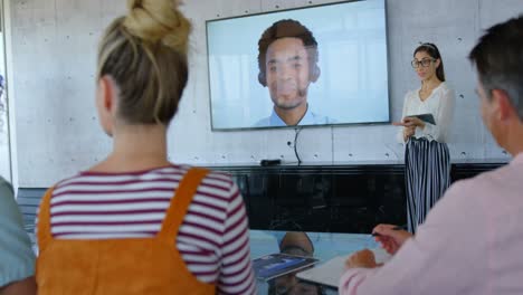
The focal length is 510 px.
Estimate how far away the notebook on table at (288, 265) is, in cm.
160.5
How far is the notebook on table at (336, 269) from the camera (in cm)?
147.1
